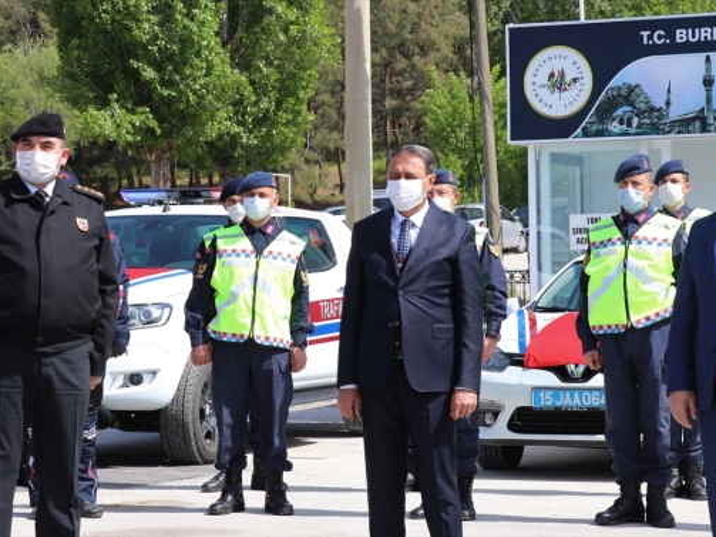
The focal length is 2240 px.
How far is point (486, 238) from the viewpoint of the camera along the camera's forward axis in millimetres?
13500

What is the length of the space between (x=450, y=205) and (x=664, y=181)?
4.62 feet

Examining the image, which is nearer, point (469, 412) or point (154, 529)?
point (469, 412)

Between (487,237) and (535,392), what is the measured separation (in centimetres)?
187

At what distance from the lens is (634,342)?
1278 centimetres

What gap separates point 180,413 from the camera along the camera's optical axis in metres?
16.1

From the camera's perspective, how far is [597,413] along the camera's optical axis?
48.8 ft

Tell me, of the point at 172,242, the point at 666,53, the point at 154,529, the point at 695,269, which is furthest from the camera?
the point at 666,53

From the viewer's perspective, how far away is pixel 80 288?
964cm

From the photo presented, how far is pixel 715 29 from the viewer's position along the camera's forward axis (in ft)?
85.3

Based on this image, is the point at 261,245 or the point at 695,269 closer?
the point at 695,269

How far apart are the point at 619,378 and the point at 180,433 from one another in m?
4.51

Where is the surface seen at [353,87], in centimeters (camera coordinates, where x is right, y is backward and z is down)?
(-4, -2102, -170)

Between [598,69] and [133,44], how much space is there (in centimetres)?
2683

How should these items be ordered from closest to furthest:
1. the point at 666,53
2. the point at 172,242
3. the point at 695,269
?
the point at 695,269 < the point at 172,242 < the point at 666,53

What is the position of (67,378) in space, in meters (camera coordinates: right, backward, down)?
(-1.24, -9.57, 0.47)

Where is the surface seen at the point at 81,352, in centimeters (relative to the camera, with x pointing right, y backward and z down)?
(-119, -969, 36)

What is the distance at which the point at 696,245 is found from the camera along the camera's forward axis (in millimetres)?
8952

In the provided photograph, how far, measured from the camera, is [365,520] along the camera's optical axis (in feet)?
42.6

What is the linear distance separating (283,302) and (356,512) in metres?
1.35

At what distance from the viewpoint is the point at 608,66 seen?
26.8m

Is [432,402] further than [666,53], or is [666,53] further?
[666,53]

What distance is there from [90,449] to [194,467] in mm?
3520
